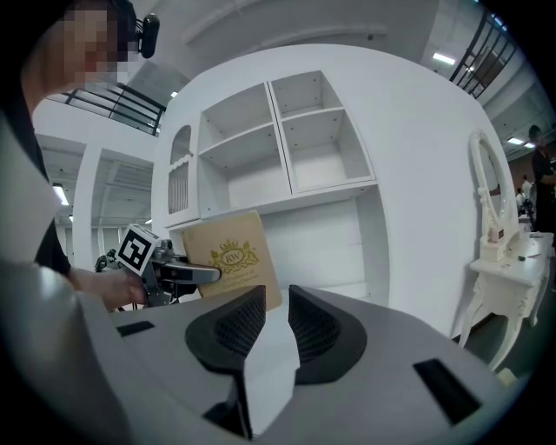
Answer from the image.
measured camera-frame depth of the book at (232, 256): 24.1 cm
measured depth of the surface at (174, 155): 59.7 cm
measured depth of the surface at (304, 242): 67.8 cm
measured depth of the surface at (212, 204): 61.5 cm
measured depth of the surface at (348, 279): 60.5 cm
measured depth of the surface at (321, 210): 65.6 cm
